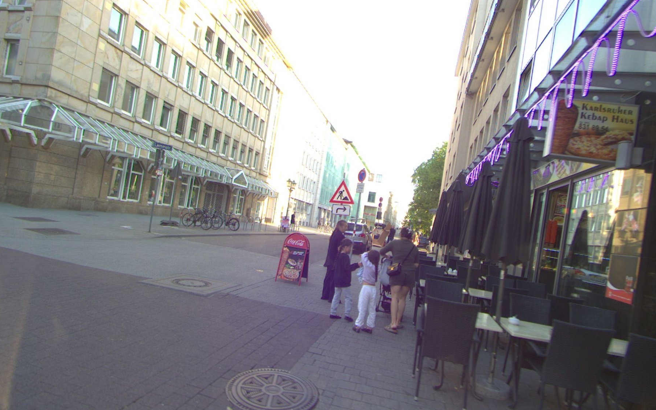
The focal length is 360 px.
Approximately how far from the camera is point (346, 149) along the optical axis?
74341mm

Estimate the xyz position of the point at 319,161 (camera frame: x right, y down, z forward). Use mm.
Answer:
(-1253, -6480, 56179)

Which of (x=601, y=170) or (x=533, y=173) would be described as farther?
(x=601, y=170)

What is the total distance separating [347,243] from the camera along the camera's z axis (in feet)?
18.1

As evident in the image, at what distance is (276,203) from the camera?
4214cm

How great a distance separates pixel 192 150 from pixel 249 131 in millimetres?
8340

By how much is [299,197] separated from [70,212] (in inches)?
1345

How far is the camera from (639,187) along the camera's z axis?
409 centimetres

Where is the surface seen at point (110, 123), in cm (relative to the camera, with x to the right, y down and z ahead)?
(-1087, -392, 1808)

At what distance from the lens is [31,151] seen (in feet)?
49.1

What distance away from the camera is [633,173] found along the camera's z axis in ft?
13.8

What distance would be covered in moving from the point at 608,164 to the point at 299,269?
18.6 ft

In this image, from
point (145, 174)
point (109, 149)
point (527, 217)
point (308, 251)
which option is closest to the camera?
point (527, 217)

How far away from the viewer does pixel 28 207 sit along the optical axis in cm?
1481

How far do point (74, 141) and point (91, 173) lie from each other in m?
3.10

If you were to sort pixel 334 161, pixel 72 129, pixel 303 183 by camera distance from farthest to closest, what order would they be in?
pixel 334 161
pixel 303 183
pixel 72 129

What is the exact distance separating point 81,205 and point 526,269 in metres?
18.8

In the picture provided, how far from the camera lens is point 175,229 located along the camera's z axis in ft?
51.5

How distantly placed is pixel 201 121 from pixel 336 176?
148 ft

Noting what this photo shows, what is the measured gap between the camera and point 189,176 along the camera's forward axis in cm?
2521

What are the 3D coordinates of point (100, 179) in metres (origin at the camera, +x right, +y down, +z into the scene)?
(-11.35, -1.20, 17.97)

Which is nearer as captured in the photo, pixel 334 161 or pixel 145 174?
pixel 145 174

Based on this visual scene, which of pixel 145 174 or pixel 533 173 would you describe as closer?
pixel 533 173
